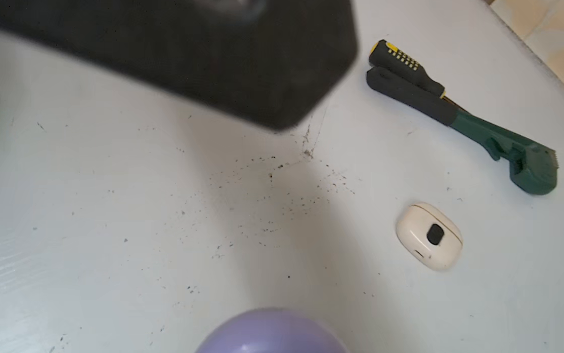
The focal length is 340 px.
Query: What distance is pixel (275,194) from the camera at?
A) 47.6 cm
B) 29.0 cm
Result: B
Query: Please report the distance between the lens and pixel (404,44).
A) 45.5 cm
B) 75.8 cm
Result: A
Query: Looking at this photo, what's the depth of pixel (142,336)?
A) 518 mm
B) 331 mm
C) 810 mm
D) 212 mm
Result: D
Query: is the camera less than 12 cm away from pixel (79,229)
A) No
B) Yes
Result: A
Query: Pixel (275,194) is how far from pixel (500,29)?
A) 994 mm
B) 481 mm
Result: B
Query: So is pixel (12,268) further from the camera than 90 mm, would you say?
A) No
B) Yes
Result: B
